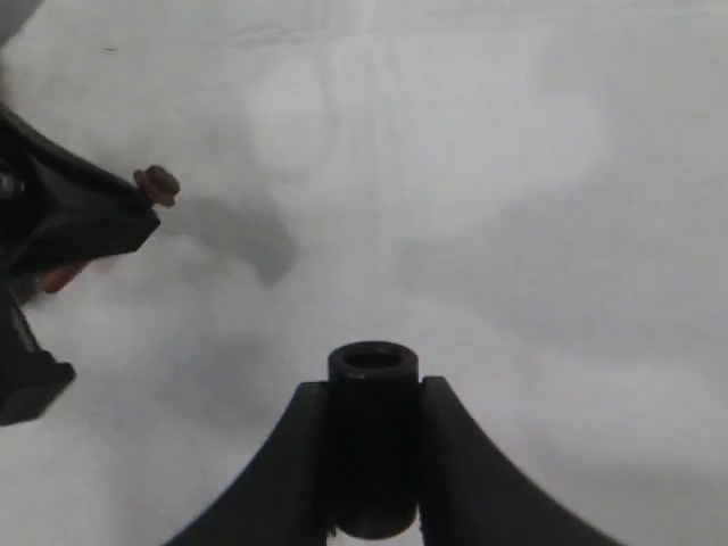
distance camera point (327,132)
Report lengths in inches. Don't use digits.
Eleven inches.

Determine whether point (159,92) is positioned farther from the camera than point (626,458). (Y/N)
Y.

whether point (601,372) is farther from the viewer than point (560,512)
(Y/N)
Y.

